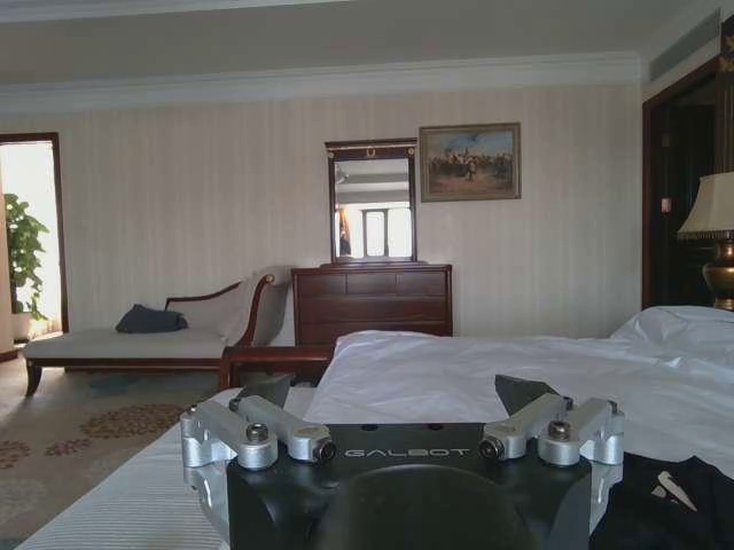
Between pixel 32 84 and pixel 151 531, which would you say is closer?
pixel 151 531

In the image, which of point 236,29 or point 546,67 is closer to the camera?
point 236,29

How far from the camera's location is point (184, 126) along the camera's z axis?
3.691 m

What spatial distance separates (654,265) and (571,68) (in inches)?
64.72

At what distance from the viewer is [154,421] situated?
261.2 cm

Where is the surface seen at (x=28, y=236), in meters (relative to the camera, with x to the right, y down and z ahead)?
(-3.420, -0.466, 4.490)

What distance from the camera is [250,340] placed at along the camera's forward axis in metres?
3.023

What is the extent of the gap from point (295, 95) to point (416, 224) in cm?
142.6

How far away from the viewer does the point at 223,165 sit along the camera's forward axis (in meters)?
3.689

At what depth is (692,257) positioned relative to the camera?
129.50 inches

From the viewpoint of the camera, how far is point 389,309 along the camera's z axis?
320.4cm

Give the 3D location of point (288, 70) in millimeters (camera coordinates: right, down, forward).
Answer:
(-641, -1691, 3573)

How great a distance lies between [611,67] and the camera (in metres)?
3.459

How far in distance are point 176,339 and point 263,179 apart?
4.706 ft

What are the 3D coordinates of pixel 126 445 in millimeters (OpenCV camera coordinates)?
(-1231, 825, 2280)

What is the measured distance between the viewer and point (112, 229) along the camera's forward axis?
3.773m

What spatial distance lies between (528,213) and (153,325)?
9.932ft

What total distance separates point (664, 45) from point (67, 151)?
4.684 metres

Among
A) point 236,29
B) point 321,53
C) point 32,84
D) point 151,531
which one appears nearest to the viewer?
point 151,531

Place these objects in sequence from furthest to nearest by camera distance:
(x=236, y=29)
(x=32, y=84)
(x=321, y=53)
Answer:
(x=32, y=84) > (x=321, y=53) > (x=236, y=29)

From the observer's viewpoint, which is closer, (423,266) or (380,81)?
(423,266)

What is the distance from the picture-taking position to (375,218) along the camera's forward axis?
3605 mm

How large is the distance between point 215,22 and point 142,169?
4.770 feet
